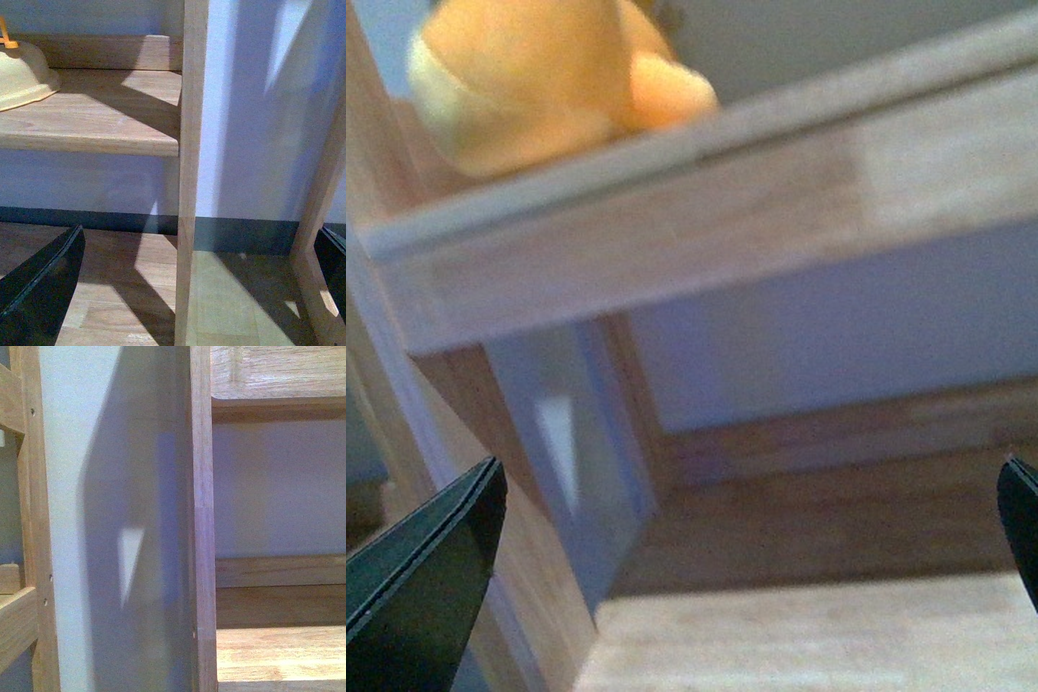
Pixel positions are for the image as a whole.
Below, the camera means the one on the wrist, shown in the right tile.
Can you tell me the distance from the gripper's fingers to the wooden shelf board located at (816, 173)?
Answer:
Around 16.7 centimeters
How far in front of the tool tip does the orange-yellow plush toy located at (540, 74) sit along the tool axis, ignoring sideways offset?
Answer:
Around 21.1 centimeters
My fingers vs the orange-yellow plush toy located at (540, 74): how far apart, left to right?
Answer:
Left: 8.1 centimeters
